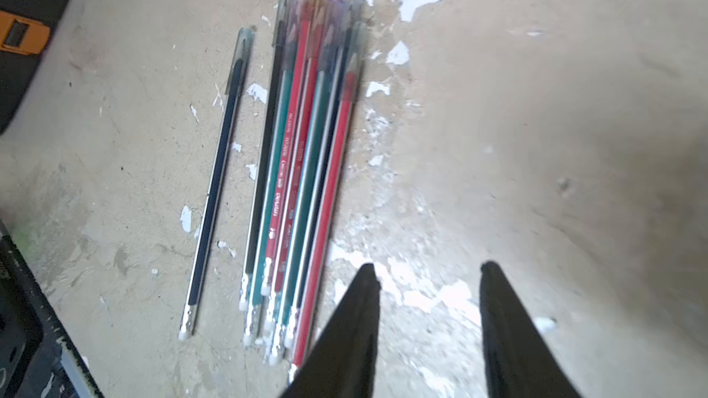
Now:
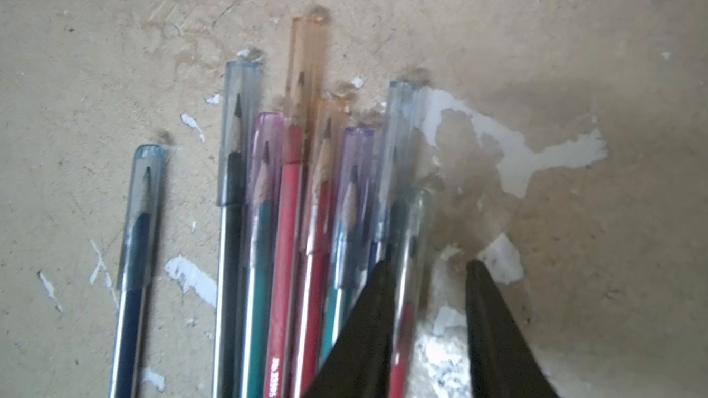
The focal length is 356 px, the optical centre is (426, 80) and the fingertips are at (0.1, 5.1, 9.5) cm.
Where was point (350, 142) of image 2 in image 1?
[331, 6]
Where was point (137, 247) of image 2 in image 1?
[234, 76]
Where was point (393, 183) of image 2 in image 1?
[349, 20]
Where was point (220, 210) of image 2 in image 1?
[273, 49]
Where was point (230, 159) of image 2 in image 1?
[279, 23]
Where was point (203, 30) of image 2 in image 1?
out of view
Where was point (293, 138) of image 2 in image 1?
[307, 8]
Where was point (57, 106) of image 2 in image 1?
[207, 24]
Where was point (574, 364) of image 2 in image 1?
[431, 98]
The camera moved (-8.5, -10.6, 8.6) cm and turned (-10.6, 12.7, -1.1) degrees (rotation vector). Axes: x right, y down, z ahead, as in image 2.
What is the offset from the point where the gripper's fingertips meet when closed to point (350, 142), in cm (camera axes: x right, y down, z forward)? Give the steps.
Match in image 1: (331, 6)
Lens distortion: small
With the camera's turn undone = (331, 6) rotated by (10.6, -12.7, 1.1) degrees = (232, -80)
Disparity in y = -80 - 142 = -222 px
Pixels from centre = -80 - 80 = -160 px
Depth = (focal length * move down - pixels from centre * move ahead) / disparity = (356 * (-10.6) - (-160) * 8.6) / (-222) = (-3773.6 - (-1376)) / (-222) = -2397.6 / (-222) = 10.8 cm
Right of the camera = (x - centre x) * depth / focal length = (350 - 426) * 10.8 / 356 = -2.3 cm
Down from the camera = (y - centre y) * depth / focal length = (142 - 80) * 10.8 / 356 = 1.9 cm
From the fingertips = (right, down, depth) - fingertips = (-2.3, 1.9, 10.8) - (0.1, 5.1, 9.5) = (-2.4, -3.2, 1.3) cm
Between the fingers? no
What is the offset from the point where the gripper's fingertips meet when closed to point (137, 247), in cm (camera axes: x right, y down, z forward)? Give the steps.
Match in image 1: (234, 76)
Lens distortion: small
With the camera's turn undone = (234, 76) rotated by (10.6, -12.7, 1.1) degrees = (111, -3)
Disparity in y = -3 - 247 = -250 px
Pixels from centre = -3 - 80 = -83 px
Depth = (focal length * move down - pixels from centre * move ahead) / disparity = (356 * (-10.6) - (-83) * 8.6) / (-250) = (-3773.6 - (-713.8)) / (-250) = -3059.8 / (-250) = 12.2 cm
Right of the camera: about -10.0 cm
Down from the camera: about 5.4 cm
From the fingertips = (right, down, depth) - fingertips = (-10.0, 5.4, 12.2) - (0.1, 5.1, 9.5) = (-10.1, 0.3, 2.7) cm
Between the fingers? no
